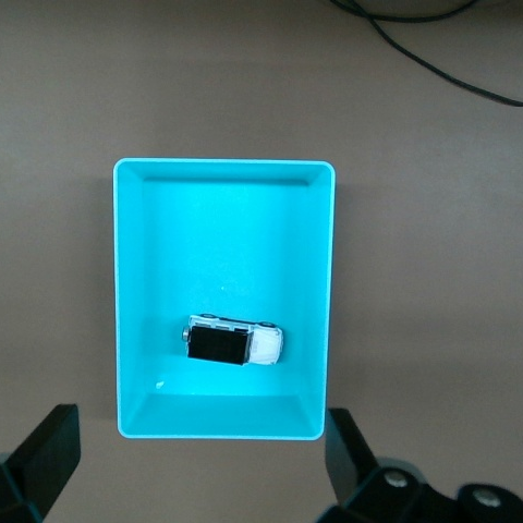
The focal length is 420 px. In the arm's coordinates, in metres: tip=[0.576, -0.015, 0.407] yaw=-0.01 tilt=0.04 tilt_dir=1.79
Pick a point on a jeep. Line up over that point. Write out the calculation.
Jeep: pixel (233, 342)
Spot straight below the gripper: (225, 284)
Gap right in the image ≈ 0.010 m
Gap up in the image ≈ -0.060 m
Image right, in the arm's axes = (cos(yaw), sin(yaw)) = (cos(-0.01), sin(-0.01)) = (1.000, -0.010)
Image up, in the arm's axes = (-sin(yaw), cos(yaw)) = (0.010, 1.000)
Move = gap right × image right + gap up × image up = 0.010 × (1.000, -0.010) + (-0.060) × (0.010, 1.000) = (0.009, -0.060) m
Target = tip + move = (0.576, -0.015) + (0.009, -0.060) = (0.585, -0.075) m
Distance to move = √(0.009² + (-0.060)²) = 0.061 m
Already lined up (within 0.02 m)? 0.061 ≥ 0.02, so no
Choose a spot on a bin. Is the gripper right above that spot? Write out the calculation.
Bin: pixel (222, 163)
Spot straight below the gripper: (225, 284)
Gap right in the image ≈ 0.002 m
Gap up in the image ≈ 0.143 m
Image right, in the arm's axes = (cos(yaw), sin(yaw)) = (cos(-0.01), sin(-0.01)) = (1.000, -0.010)
Image up, in the arm's axes = (-sin(yaw), cos(yaw)) = (0.010, 1.000)
Move = gap right × image right + gap up × image up = 0.002 × (1.000, -0.010) + 0.143 × (0.010, 1.000) = (0.003, 0.143) m
Target = tip + move = (0.576, -0.015) + (0.003, 0.143) = (0.579, 0.128) m
Distance to move = √(0.003² + 0.143²) = 0.143 m
Lined up (within 0.02 m)? 0.143 ≥ 0.02, so no
